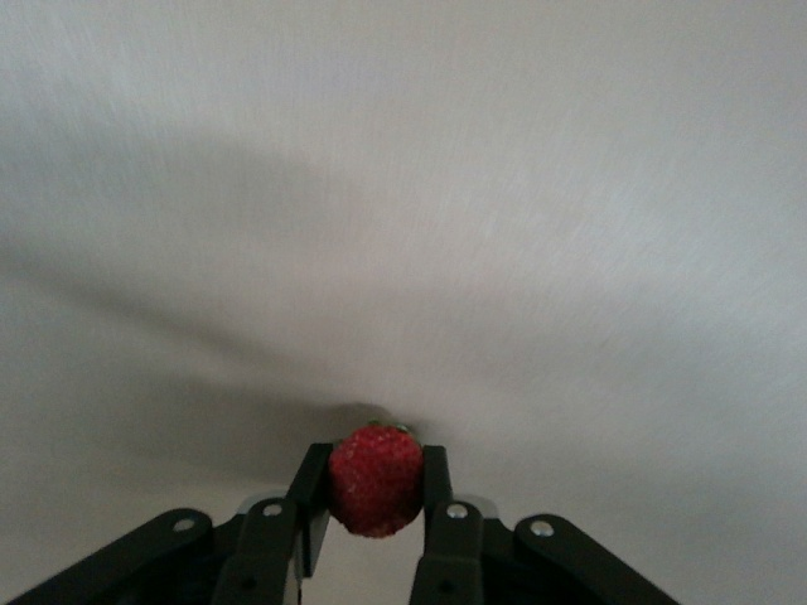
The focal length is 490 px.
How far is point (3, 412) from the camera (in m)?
0.151
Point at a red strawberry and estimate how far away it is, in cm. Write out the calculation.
Location: (376, 465)
Endpoints: (376, 424), (376, 537)
Size in pixels = 537 - 424 = 113 px
Real size ≈ 3.1 cm
Distance = focal length * real size / size in pixels = 490 * 3.1 / 113 = 13.4 cm
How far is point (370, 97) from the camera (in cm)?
14.3
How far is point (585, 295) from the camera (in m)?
0.162
